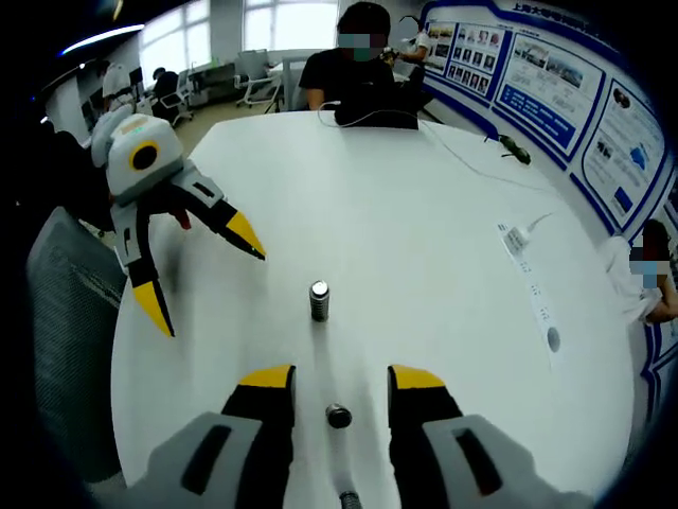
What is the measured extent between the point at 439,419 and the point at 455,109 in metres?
3.39

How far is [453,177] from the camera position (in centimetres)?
38.4

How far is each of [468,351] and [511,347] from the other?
0.07 m

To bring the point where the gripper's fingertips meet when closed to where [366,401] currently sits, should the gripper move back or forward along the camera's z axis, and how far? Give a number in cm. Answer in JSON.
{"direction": "forward", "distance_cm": 4.1}

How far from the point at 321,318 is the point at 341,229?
12.0 centimetres

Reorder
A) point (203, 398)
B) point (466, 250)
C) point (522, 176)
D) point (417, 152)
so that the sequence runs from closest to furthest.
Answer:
1. point (203, 398)
2. point (466, 250)
3. point (417, 152)
4. point (522, 176)

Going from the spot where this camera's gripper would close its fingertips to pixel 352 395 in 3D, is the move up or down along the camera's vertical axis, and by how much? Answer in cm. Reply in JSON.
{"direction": "down", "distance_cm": 5.4}

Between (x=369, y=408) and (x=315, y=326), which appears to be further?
(x=315, y=326)

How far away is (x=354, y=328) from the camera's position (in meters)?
0.20

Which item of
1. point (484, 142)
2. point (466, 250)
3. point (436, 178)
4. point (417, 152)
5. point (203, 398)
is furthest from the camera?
point (484, 142)

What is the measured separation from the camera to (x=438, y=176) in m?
0.38

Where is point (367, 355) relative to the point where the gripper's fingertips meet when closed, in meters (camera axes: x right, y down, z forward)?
(0.018, 0.024, 0.066)

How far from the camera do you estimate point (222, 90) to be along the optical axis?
8.752ft

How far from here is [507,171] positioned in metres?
0.47

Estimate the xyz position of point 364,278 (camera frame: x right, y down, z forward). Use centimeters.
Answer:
(2.4, 1.8, 23.8)

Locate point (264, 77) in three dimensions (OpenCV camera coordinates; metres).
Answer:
(-0.699, -1.642, 1.396)

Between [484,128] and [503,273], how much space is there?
2.65m

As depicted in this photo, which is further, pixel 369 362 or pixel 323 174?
pixel 323 174

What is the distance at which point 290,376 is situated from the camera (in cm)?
9.2

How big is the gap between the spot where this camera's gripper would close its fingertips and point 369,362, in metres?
0.07

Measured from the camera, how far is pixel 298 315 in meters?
0.21

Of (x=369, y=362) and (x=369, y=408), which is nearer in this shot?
(x=369, y=408)

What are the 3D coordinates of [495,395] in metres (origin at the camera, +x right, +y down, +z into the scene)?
(0.166, 0.144, 0.167)

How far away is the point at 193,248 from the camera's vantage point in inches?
9.35

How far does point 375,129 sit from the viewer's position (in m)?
0.47

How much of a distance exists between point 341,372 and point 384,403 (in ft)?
0.16

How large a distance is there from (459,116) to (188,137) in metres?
3.55
